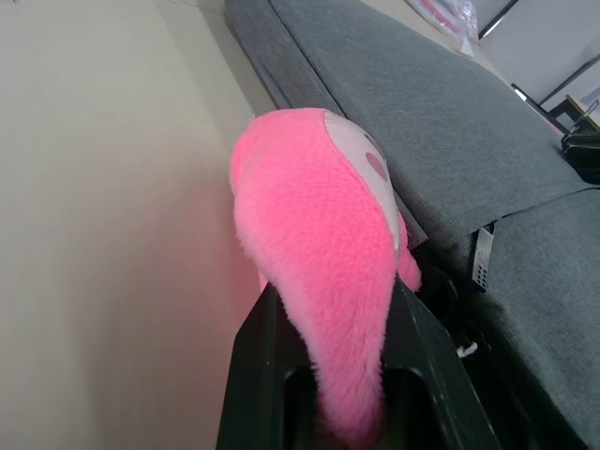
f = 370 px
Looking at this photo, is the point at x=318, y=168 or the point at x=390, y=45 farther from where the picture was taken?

the point at x=390, y=45

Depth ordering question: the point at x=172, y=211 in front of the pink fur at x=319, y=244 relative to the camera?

nope

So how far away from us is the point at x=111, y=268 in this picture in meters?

0.112 metres

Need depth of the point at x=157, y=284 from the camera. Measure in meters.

0.116 metres

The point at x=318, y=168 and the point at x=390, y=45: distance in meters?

0.172 metres

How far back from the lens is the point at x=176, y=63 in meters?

0.194 metres

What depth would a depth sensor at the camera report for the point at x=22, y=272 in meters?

0.100 metres

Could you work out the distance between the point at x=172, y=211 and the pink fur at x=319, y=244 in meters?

0.090 metres

